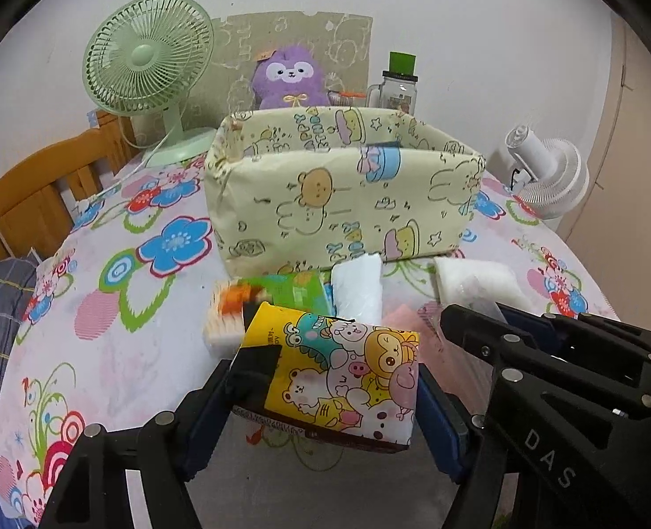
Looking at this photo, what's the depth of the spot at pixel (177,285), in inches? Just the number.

7.8

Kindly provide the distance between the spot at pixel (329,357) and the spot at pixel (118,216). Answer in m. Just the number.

0.348

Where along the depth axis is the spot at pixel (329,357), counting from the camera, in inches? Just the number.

3.9

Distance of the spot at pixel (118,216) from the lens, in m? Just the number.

0.282

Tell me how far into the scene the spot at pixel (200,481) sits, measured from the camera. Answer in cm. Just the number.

9.9

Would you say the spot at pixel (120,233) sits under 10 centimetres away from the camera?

No

